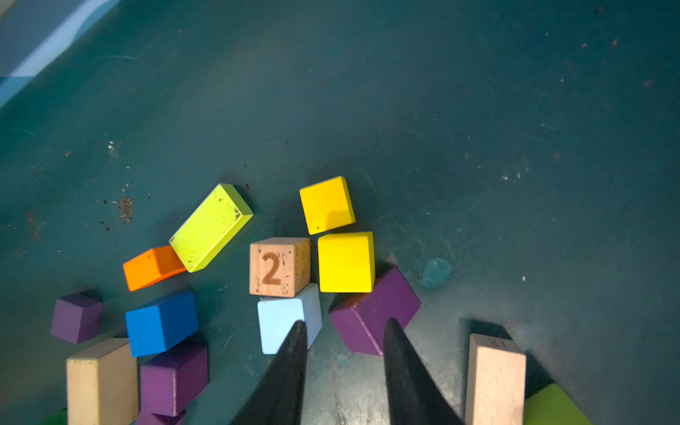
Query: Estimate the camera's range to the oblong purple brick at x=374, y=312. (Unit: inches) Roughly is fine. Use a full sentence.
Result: Measured from the camera, the oblong purple brick at x=374, y=312 is 5 in away.
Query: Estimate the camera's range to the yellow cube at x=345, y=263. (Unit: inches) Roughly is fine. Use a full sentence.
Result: Measured from the camera, the yellow cube at x=345, y=263 is 5 in away.
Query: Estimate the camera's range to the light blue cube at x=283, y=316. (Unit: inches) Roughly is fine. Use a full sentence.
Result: Measured from the camera, the light blue cube at x=283, y=316 is 6 in away.
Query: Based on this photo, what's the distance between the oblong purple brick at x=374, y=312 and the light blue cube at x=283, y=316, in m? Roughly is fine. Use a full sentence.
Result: As the crow flies, the oblong purple brick at x=374, y=312 to the light blue cube at x=283, y=316 is 0.05 m.
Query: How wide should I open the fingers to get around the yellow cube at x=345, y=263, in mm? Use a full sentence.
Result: The yellow cube at x=345, y=263 has a width of 32 mm.
